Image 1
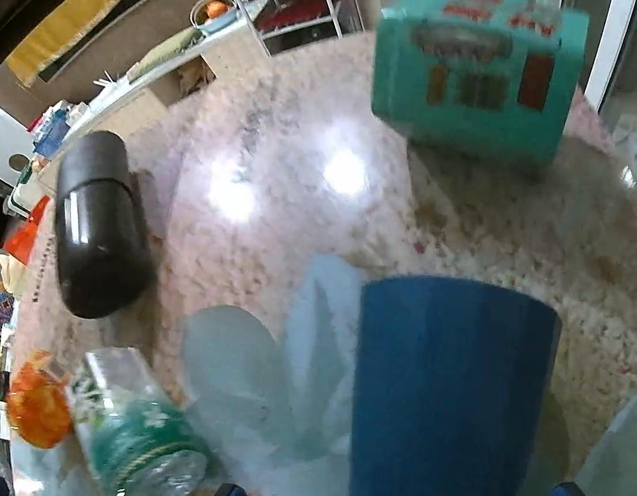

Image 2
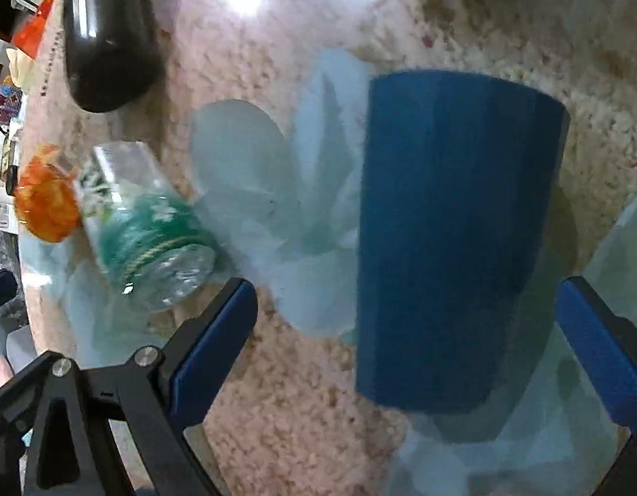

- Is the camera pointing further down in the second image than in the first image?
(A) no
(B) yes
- B
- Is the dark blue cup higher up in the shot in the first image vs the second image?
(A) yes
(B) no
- B
